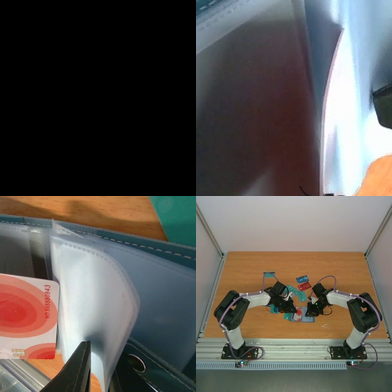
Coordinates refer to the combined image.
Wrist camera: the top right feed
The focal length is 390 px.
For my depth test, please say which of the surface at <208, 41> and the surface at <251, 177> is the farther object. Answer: surface at <251, 177>
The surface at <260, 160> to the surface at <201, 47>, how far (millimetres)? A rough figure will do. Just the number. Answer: 42
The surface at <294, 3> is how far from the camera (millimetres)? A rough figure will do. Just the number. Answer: 111
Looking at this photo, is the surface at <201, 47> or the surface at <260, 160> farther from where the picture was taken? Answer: surface at <260, 160>
